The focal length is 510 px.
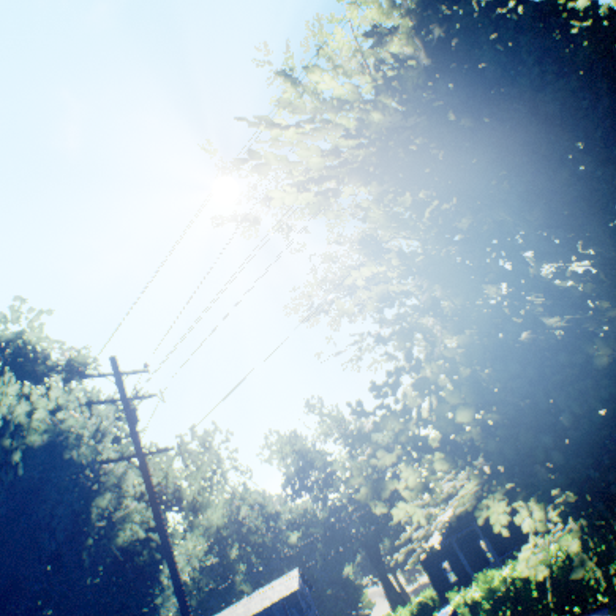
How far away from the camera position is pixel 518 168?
104 inches

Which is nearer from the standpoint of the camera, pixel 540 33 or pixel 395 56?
pixel 540 33

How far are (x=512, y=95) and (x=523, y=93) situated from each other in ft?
1.00

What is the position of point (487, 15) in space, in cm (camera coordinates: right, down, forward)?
(124, -203, 334)

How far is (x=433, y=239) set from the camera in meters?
3.14

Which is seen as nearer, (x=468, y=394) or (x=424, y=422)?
(x=468, y=394)

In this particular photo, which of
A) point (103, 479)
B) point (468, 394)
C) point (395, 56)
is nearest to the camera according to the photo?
point (468, 394)

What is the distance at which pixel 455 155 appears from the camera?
3.23 metres

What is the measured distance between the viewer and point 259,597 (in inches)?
2200

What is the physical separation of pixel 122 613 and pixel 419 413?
28.4m

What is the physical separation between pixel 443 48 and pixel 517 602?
2274cm

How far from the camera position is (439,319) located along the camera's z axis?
354cm

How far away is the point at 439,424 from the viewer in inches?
146

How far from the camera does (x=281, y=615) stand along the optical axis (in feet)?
188

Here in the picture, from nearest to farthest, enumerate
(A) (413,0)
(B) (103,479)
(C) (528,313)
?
(C) (528,313) < (A) (413,0) < (B) (103,479)

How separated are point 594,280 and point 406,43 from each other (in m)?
2.21

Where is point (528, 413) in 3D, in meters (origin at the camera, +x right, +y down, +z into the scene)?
(1.08, 0.50, 2.54)

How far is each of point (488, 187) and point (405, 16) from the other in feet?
4.94

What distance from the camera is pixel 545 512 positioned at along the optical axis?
3159 mm

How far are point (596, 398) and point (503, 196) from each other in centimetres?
124

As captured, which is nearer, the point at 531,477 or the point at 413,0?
the point at 531,477

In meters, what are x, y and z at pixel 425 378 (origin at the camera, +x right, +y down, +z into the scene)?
(0.94, 0.53, 4.08)

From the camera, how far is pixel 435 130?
321 cm
